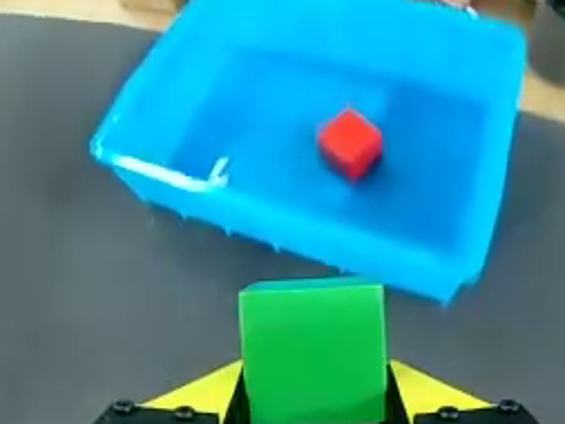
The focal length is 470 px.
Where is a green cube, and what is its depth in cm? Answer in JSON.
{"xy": [311, 333], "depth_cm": 10.1}
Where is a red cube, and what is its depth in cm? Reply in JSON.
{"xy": [351, 143], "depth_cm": 27.9}
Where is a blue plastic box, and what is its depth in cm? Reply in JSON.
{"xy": [217, 117], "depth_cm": 33.5}
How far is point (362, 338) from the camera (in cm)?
10.3
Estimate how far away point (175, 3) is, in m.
1.410
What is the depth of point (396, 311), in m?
0.265
